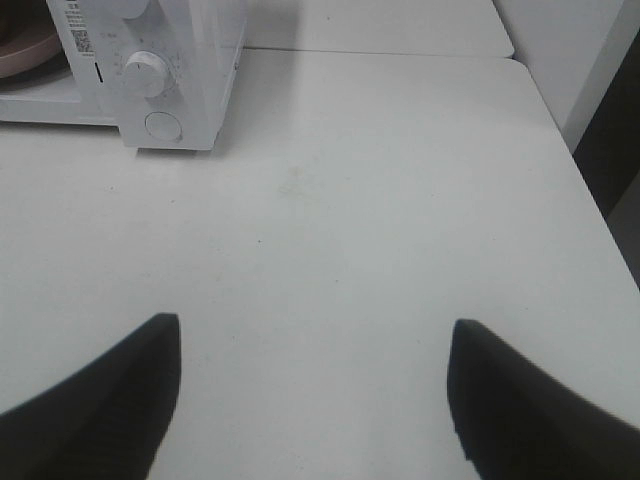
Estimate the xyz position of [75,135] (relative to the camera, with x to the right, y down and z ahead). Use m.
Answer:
(-0.270, -0.095, 0.555)

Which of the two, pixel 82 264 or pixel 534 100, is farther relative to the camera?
pixel 534 100

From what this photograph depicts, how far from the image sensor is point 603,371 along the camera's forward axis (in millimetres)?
381

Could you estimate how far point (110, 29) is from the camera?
1.414 ft

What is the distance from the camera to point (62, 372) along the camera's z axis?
371 millimetres

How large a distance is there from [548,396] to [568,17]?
2.037 ft

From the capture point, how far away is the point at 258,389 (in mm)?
365

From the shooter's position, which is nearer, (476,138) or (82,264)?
(82,264)

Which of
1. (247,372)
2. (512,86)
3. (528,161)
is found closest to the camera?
(247,372)

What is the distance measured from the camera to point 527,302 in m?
0.423

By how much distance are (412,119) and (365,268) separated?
9.26 inches

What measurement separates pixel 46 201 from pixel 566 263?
0.491 metres

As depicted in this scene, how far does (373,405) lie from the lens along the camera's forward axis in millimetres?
358

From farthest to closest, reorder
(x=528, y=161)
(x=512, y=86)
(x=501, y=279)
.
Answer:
(x=512, y=86) → (x=528, y=161) → (x=501, y=279)

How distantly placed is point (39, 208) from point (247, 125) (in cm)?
23.1

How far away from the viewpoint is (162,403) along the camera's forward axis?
0.330 ft

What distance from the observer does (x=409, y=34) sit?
28.92 inches

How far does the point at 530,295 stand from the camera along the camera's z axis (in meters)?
0.427

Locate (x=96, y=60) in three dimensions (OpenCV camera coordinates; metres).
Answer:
(-0.201, -0.145, 0.452)

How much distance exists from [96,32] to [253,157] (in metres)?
0.187

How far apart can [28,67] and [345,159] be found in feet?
1.140

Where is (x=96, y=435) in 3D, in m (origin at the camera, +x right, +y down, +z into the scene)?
(-0.033, 0.031, 0.074)
